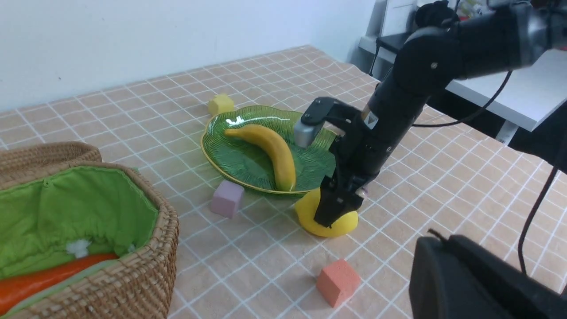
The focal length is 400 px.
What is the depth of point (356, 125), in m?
0.457
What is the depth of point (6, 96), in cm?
69.3
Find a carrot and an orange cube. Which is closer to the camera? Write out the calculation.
Carrot: at (22, 286), depth ≈ 39.2 cm
Orange cube: at (339, 278), depth ≈ 48.0 cm
Comparison: 39.2 < 48.0
Closer: carrot
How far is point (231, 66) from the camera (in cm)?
103.0
